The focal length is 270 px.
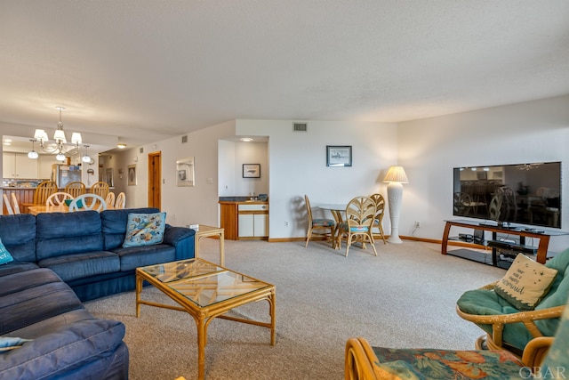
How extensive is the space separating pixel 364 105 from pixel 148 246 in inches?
144

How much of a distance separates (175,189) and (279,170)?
122 inches

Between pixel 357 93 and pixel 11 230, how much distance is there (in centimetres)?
412

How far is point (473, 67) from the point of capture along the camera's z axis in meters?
2.94

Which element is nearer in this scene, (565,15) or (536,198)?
(565,15)

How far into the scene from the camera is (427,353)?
45.9 inches

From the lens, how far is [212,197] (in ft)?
19.1

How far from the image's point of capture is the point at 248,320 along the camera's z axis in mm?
2053

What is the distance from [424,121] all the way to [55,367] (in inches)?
228

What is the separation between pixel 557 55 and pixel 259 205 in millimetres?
4513

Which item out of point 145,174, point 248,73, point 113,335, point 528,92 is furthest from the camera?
point 145,174

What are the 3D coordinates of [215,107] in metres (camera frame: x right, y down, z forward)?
(-1.12, -1.34, 4.43)

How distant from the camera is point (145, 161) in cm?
805

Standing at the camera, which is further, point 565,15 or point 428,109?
point 428,109

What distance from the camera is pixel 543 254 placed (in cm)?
332

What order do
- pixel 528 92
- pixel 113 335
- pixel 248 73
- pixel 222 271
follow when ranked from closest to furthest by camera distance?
pixel 113 335 < pixel 222 271 < pixel 248 73 < pixel 528 92

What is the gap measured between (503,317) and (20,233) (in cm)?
368

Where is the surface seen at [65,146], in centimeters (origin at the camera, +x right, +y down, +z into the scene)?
(-492, -98, 614)

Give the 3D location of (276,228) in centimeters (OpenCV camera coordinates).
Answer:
(-15, 74, 532)

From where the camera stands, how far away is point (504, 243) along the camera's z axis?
3691 millimetres

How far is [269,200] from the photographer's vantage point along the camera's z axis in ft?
17.5

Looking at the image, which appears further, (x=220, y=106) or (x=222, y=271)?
(x=220, y=106)

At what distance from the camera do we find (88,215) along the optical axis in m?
2.92
